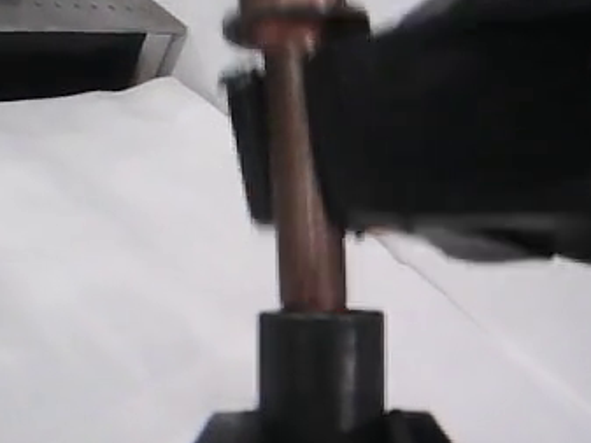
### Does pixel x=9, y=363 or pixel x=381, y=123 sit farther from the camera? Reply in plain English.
When pixel x=9, y=363 and pixel x=381, y=123 are compared by camera distance, the farther is pixel x=9, y=363.

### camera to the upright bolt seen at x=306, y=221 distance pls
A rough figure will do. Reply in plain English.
The camera sees the upright bolt seen at x=306, y=221 at a depth of 123 millimetres.

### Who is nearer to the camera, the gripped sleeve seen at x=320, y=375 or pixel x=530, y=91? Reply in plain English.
Comparing the gripped sleeve seen at x=320, y=375 with pixel x=530, y=91, the nearer to the camera is the gripped sleeve seen at x=320, y=375.

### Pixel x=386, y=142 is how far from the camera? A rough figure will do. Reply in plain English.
The camera sees pixel x=386, y=142 at a depth of 131 millimetres.

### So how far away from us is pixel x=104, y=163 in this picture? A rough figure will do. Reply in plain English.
In camera coordinates, pixel x=104, y=163 has a depth of 769 millimetres.

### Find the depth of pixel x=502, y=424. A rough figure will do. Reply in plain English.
From where the picture was taken, pixel x=502, y=424 is about 724 millimetres away.

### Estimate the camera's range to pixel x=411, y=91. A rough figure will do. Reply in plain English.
Looking through the camera, pixel x=411, y=91 is about 132 millimetres away.

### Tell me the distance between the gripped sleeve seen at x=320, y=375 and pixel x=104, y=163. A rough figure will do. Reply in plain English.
Going straight from the gripped sleeve seen at x=320, y=375 to pixel x=104, y=163 covers 683 millimetres.

